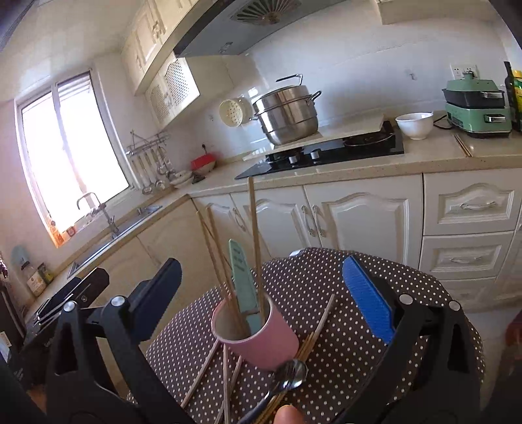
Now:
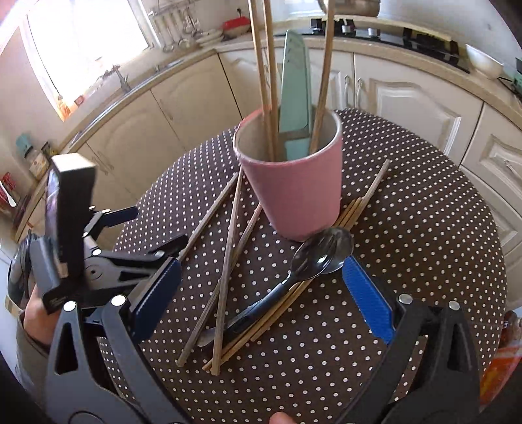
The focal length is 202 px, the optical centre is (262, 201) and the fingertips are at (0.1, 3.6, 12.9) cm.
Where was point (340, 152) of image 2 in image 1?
[280, 318]
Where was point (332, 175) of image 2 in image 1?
[281, 332]
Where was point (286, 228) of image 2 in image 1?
[262, 364]
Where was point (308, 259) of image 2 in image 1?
[279, 382]
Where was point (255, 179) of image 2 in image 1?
[229, 347]
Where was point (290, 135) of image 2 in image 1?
[248, 312]
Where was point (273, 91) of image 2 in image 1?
[229, 286]
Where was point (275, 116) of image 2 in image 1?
[235, 303]
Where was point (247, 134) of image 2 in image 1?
[219, 319]
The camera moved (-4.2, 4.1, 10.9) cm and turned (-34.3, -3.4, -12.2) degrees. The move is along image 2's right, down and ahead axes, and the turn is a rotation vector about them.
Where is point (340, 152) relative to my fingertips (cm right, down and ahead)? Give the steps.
In image 1: (280, 318)
Lens distortion: too large to triangulate
Estimated depth ≈ 13.2 cm
Right of the camera ≈ 5.5 cm
Down from the camera ≈ -3.4 cm
From the fingertips = (right, down, depth) - fingertips = (5.5, -3.4, 13.2) - (0.1, 3.6, 12.9) = (5.4, -7.0, 0.3) cm
Between the fingers? no
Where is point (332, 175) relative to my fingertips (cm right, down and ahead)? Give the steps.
In image 1: (281, 332)
Lens distortion: too large to triangulate
Estimated depth ≈ 13.7 cm
Right of the camera ≈ 5.0 cm
Down from the camera ≈ -1.8 cm
From the fingertips = (right, down, depth) - fingertips = (5.0, -1.8, 13.7) - (0.1, 3.6, 12.9) = (4.9, -5.4, 0.8) cm
Between the fingers? no
